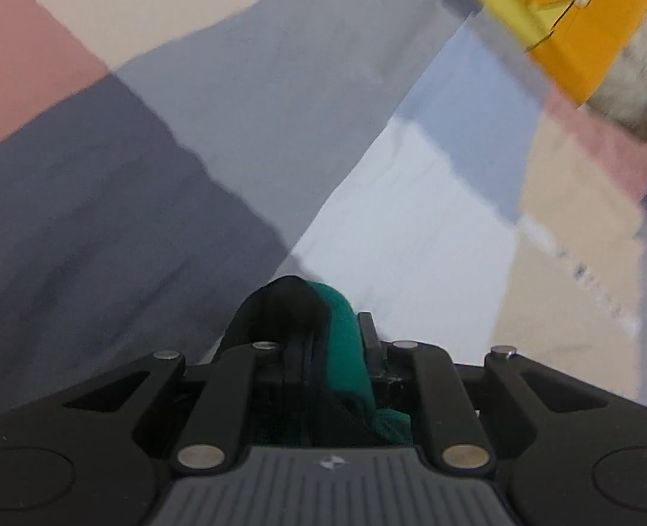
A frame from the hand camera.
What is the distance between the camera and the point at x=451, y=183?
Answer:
Estimated at 15.3 in.
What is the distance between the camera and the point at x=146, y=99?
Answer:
Estimated at 10.2 in.
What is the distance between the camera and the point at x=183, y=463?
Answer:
Estimated at 2.4 in.
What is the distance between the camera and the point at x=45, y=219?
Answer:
Estimated at 7.7 in.
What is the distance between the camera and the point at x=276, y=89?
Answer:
Estimated at 12.7 in.
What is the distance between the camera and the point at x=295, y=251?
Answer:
Estimated at 10.8 in.
